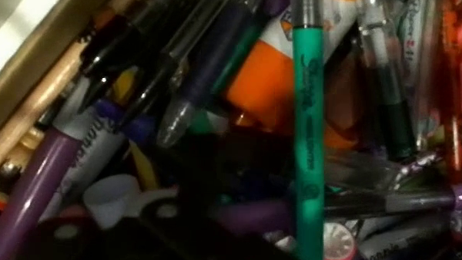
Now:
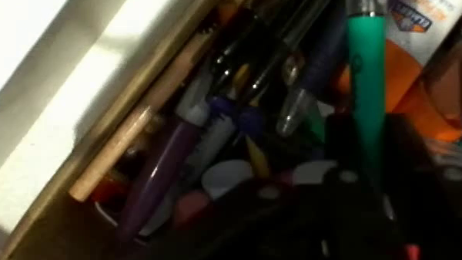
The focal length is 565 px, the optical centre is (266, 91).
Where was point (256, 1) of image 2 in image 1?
[130, 8]
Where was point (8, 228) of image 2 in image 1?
out of view
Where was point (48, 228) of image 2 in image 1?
out of view
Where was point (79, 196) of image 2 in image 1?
out of view
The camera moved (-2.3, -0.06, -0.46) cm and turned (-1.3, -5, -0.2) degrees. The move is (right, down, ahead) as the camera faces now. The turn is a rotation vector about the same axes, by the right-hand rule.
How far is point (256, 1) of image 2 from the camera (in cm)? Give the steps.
In image 1: (130, 8)
Lens distortion: small
Corrected for the turn = (130, 8) rotated by (1.3, 5, 0.2) degrees = (181, -4)
Disparity in x = 181 - 256 = -75 px
Pixels from centre = 181 - 266 = -85 px
Depth = (focal length * move right - pixels from centre * move ahead) / disparity = (565 * (-2.3) - (-85) * (-0.46)) / (-75) = (-1299.5 - 39.1) / (-75) = -1338.6 / (-75) = 17.8 cm
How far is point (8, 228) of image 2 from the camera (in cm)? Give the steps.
In image 1: out of view, so can't triangulate
Depth ~ 27.4 cm
